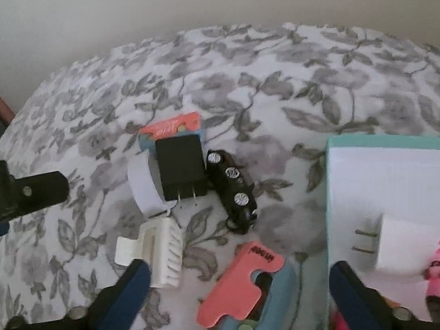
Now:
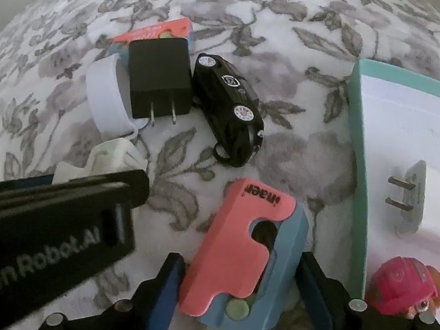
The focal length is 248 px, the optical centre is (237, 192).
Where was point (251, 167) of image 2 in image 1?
[253, 233]
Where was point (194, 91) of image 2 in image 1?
[208, 178]
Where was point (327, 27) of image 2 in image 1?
[310, 101]
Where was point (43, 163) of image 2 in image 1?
[95, 231]
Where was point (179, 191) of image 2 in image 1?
[203, 253]
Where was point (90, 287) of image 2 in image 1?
[139, 322]
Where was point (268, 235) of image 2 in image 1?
[266, 282]
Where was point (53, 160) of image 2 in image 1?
[104, 230]
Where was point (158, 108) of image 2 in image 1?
[183, 192]
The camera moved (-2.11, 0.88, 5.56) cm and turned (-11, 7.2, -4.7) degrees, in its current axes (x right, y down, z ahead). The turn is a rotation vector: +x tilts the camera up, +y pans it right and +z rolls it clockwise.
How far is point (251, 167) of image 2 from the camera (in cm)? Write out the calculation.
Same point in image 1: (253, 233)
Lens distortion: small
Corrected for the turn = (253, 233) rotated by (11, -7.2, 4.7) degrees = (220, 185)
Disparity in x = 220 - 251 = -31 px
Pixels from centre = 220 - 237 = -17 px
Depth = (focal length * move right - pixels from centre * move ahead) / disparity = (248 * (-2.11) - (-17) * 5.56) / (-31) = (-523.28 - (-94.52)) / (-31) = -428.76 / (-31) = 13.8 cm
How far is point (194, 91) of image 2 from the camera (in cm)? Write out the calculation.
Same point in image 1: (208, 178)
Lens distortion: too large to triangulate
Estimated depth: about 14.2 cm
